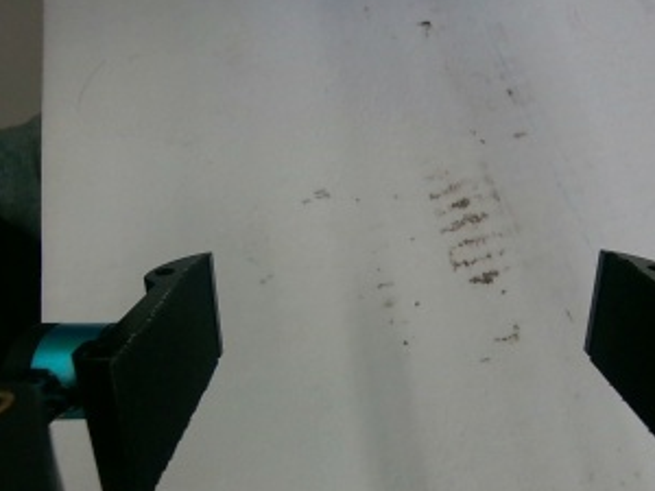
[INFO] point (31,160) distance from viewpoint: 16.6 in.
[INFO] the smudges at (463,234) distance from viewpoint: 10.5 in.
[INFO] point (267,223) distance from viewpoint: 10.9 in.
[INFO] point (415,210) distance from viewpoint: 10.7 in.
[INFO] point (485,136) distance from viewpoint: 11.3 in.
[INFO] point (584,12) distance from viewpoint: 12.5 in.
